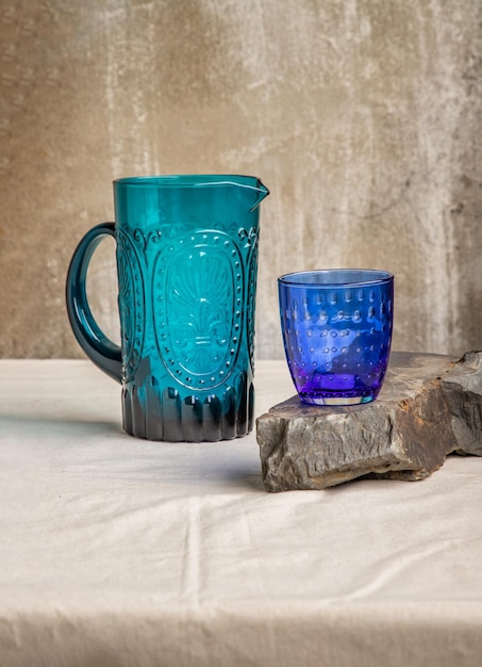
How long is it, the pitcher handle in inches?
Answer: 4.5
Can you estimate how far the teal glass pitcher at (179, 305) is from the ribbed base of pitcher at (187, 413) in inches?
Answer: 3.4
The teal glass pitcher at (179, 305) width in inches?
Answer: 5.6
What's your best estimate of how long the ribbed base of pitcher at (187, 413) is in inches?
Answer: 4.0
